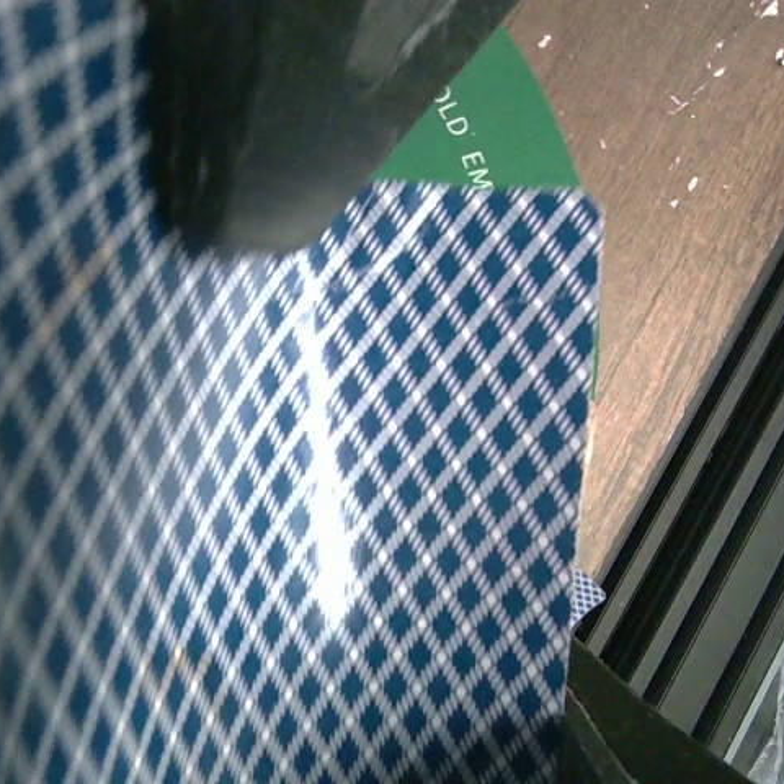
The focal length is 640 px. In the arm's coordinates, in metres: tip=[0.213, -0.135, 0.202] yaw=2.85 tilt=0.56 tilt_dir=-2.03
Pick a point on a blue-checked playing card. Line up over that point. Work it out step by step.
Blue-checked playing card: pixel (232, 515)
Going straight down, the gripper lands at: (368, 630)
Error right in the image ~ -0.015 m
Error up in the image ~ 0.019 m
Image right, in the arm's axes = (cos(yaw), sin(yaw)) = (cos(2.85), sin(2.85)) = (-0.958, 0.287)
Image up, in the arm's axes = (-sin(yaw), cos(yaw)) = (-0.287, -0.958)
Move = error right * image right + error up * image up = -0.015 * (-0.958, 0.287) + 0.019 * (-0.287, -0.958) = (0.009, -0.023) m
Target = tip + move = (0.213, -0.135) + (0.009, -0.023) = (0.222, -0.158) m
Distance to move = sqrt(0.009**2 + (-0.023)**2) = 0.025 m
Lined up to begin with (within 0.02 m)? 0.025 >= 0.02, so no
